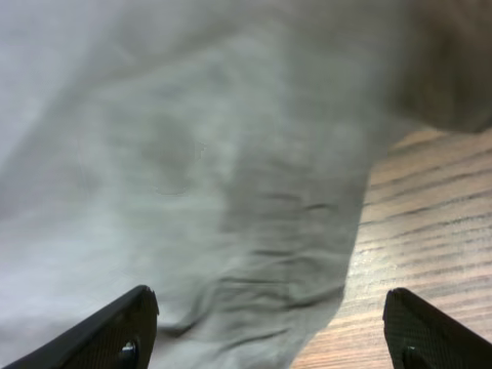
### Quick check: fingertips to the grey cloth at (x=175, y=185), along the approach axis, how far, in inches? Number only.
3.2

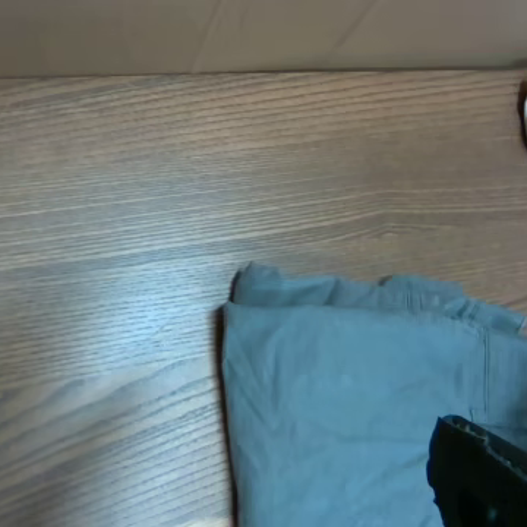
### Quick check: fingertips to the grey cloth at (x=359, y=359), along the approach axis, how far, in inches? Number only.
10.7

